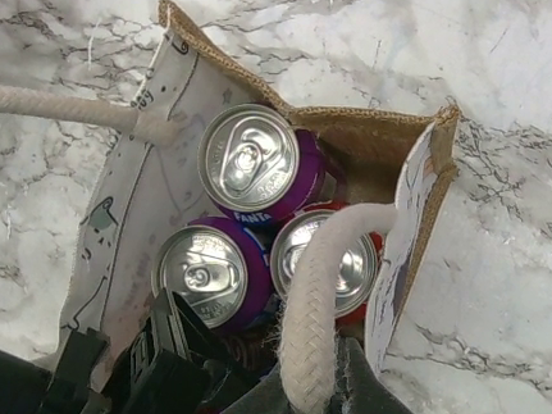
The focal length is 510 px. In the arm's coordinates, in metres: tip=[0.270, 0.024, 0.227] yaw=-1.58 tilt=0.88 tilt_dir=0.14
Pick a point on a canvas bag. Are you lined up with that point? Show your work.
Canvas bag: at (359, 126)
Spot straight below the gripper: (368, 316)
Error right in the picture: about -0.001 m
Error up in the picture: about 0.087 m
Picture right, in the arm's axes = (cos(yaw), sin(yaw)) = (cos(-1.58), sin(-1.58)) = (-0.009, -1.000)
Picture up, in the arm's axes = (-sin(yaw), cos(yaw)) = (1.000, -0.009)
Move = error right * picture right + error up * picture up = -0.001 * (-0.009, -1.000) + 0.087 * (1.000, -0.009) = (0.087, 0.000) m
New position = tip + move = (0.270, 0.024) + (0.087, 0.000) = (0.357, 0.024) m
Length of the move = sqrt(0.087^2 + 0.000^2) = 0.087 m
Lined up (within 0.02 m)? 0.087 >= 0.02, so no
